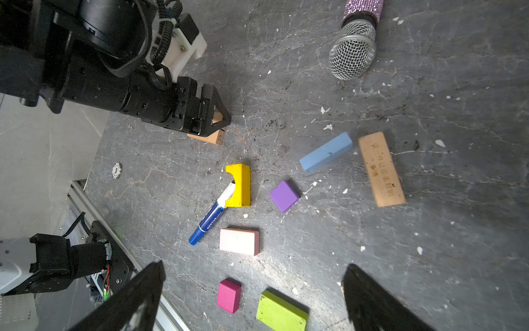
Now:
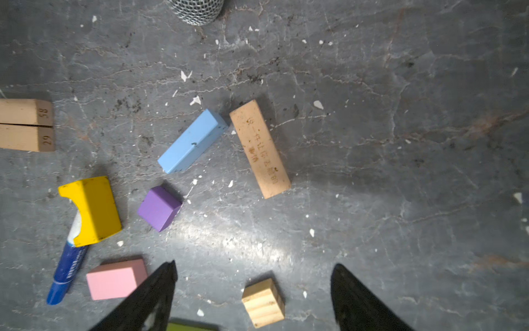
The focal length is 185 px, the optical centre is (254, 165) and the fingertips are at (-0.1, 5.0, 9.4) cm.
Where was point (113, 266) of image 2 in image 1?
[239, 230]
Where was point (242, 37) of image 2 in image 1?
[376, 89]
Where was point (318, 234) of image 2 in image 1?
[426, 253]
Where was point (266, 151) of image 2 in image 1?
[386, 170]
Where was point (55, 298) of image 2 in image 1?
[195, 240]
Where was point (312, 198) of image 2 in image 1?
[424, 219]
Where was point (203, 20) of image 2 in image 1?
[351, 77]
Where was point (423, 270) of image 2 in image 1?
out of view
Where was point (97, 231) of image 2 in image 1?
[242, 199]
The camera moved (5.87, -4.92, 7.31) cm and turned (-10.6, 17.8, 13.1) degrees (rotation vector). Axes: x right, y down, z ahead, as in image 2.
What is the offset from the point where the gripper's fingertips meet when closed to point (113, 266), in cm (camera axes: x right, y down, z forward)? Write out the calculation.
Match in image 1: (239, 230)
Lens distortion: small
Corrected for the turn = (239, 230) rotated by (10.6, -17.8, -13.1) degrees = (192, 205)
Shift in x = 192 - 113 = 79 px
Pixels from centre = 192 - 254 = -62 px
Depth = (focal length × move right - pixels from centre × move ahead) / shift = (185 × 5.87 - (-62) × 7.31) / 79 = (1085.95 - (-453.22)) / 79 = 1539.17 / 79 = 19.5 cm
Right of the camera ≈ -14.8 cm
Down from the camera ≈ 9.9 cm
From the fingertips = (right, down, depth) - fingertips = (-14.8, 9.9, 19.5) - (-0.1, 5.0, 9.4) = (-14.7, 4.9, 10.1) cm
If I closed now, would that point be between the fingertips? no
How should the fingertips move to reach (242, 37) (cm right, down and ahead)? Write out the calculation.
Match in image 1: (376, 89)
Lens distortion: small
Corrected for the turn = (376, 89) rotated by (10.6, -17.8, -13.1) degrees = (292, 39)
Shift in x = 292 - 242 = 50 px
Pixels from centre = 292 - 254 = 38 px
Depth = (focal length × move right - pixels from centre × move ahead) / shift = (185 × 5.87 - 38 × 7.31) / 50 = (1085.95 - 277.78) / 50 = 808.17 / 50 = 16.2 cm
Right of the camera ≈ -1.0 cm
Down from the camera ≈ -10.6 cm
From the fingertips = (right, down, depth) - fingertips = (-1.0, -10.6, 16.2) - (-0.1, 5.0, 9.4) = (-0.9, -15.6, 6.8) cm
If I closed now, would that point be between the fingertips? no
